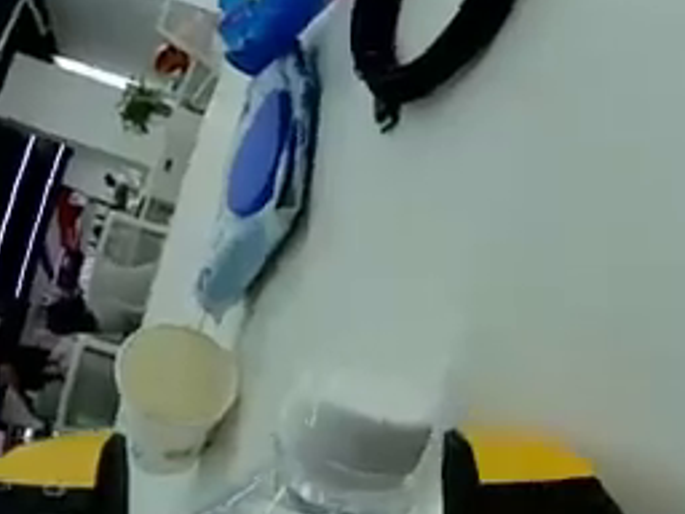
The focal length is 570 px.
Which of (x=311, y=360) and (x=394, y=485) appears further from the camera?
(x=311, y=360)

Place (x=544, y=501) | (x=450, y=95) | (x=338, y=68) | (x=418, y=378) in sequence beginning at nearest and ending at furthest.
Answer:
1. (x=544, y=501)
2. (x=418, y=378)
3. (x=450, y=95)
4. (x=338, y=68)

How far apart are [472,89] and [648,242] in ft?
0.32

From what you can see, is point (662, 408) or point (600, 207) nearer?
point (662, 408)

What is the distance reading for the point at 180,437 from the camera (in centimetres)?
31.3

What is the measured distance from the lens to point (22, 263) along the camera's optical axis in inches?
205.42

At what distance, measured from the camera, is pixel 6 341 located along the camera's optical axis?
3.54m

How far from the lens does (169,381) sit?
0.32 m

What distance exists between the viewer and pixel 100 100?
543.1 centimetres

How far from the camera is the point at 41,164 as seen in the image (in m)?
5.40

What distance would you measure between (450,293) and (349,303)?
0.07 m

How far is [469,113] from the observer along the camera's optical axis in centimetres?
18.0

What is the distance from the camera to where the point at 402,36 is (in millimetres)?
244

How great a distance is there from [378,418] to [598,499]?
5.0cm

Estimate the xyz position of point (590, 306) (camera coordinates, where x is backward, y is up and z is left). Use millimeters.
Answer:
(-115, -12, -54)

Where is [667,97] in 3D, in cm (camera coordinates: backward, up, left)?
(-10.4, 3.2, -7.2)

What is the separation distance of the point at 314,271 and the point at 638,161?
0.18 meters
